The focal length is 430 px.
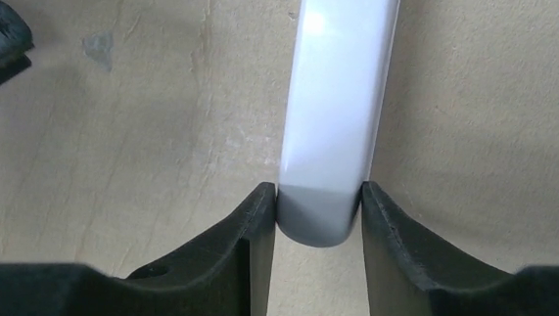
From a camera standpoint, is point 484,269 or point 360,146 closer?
point 484,269

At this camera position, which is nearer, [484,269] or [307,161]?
[484,269]

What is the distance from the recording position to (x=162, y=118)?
19.7 centimetres

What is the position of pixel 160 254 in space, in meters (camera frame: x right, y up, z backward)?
(-0.059, -0.048, -0.221)

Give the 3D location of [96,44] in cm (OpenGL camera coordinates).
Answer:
(-8.1, 5.1, -19.7)

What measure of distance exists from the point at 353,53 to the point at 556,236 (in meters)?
0.11

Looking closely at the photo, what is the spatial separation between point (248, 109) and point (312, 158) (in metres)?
0.06

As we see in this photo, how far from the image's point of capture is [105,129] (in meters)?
0.21

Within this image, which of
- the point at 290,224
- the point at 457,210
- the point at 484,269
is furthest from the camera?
the point at 457,210

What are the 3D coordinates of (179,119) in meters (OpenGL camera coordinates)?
(-0.044, 0.017, -0.195)

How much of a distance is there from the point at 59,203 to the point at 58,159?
24 mm

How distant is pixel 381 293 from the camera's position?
0.320ft

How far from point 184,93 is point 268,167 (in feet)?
0.16

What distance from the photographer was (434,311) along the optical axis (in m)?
0.05

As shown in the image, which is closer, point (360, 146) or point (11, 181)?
point (360, 146)

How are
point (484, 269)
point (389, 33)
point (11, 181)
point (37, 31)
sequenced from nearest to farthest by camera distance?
1. point (484, 269)
2. point (389, 33)
3. point (37, 31)
4. point (11, 181)

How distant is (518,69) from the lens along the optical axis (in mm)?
146

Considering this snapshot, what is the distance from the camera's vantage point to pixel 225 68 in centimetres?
18.1

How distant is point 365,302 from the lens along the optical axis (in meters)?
0.19

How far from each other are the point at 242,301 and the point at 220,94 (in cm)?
11.5

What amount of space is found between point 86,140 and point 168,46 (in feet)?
0.21

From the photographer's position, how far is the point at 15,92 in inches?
8.62

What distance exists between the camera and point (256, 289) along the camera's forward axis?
0.10 metres
